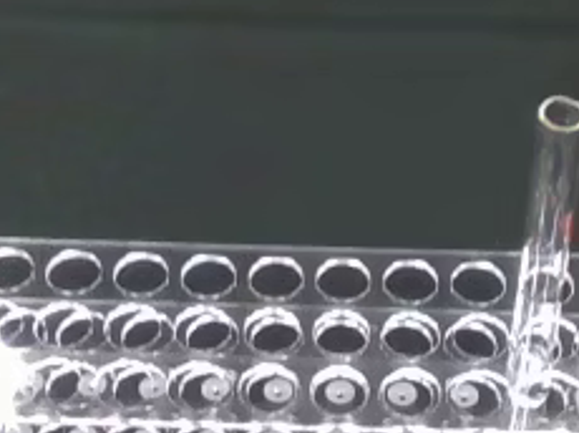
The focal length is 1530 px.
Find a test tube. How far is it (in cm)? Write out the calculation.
Pixel: (565, 119)
Endpoints: (529, 402), (565, 97)
Apparent span = √((565 - 529)² + (402 - 97)²) = 307 px
Real span ≈ 10.8 cm
Distance = focal length · real span / apparent span = 1530 · 10.8 / 307 = 53.8 cm
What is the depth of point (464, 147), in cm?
69.4
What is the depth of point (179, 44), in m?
0.74
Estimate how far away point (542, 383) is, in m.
0.53
